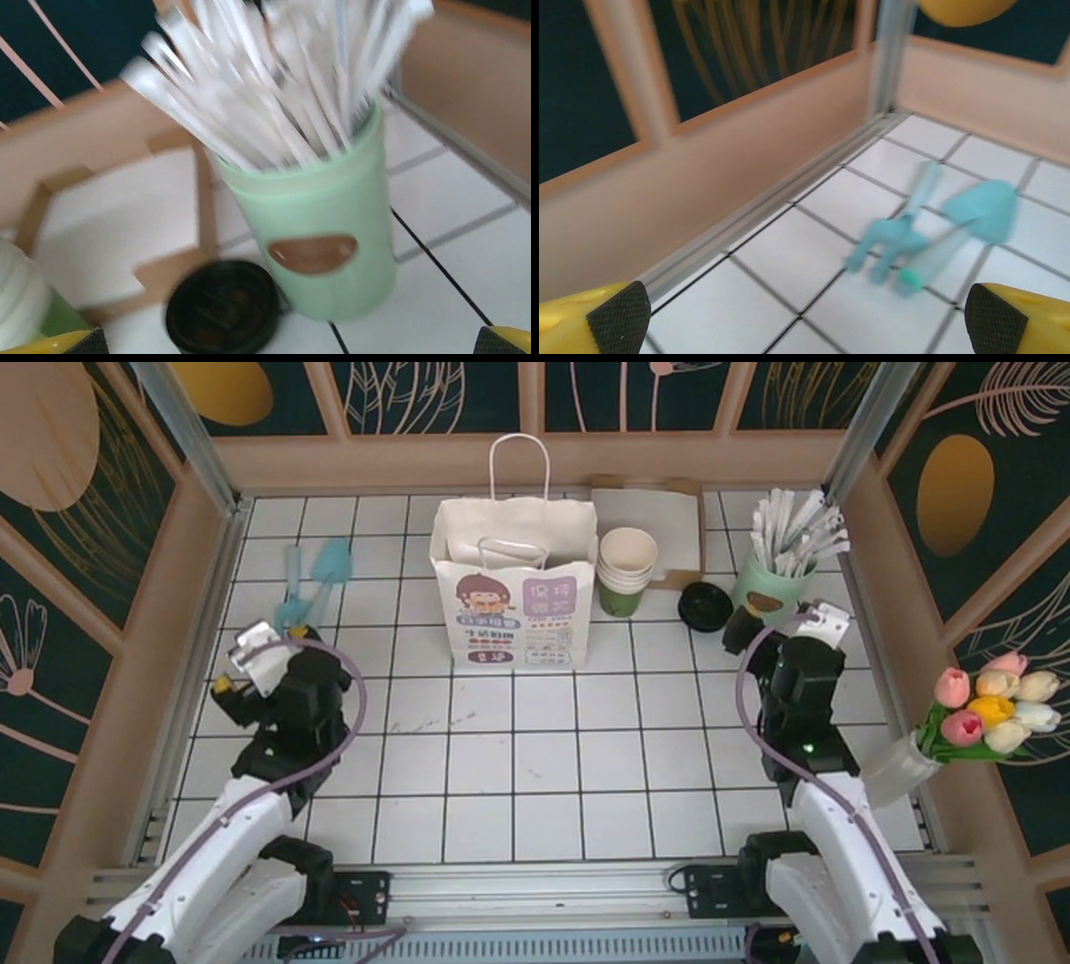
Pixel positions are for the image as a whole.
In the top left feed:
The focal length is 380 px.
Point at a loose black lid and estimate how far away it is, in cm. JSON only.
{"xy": [223, 312], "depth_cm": 30.6}
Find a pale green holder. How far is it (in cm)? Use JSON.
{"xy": [311, 235], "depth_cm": 22.7}
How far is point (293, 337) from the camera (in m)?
0.298
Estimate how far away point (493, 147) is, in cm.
41.0
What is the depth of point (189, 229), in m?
0.372
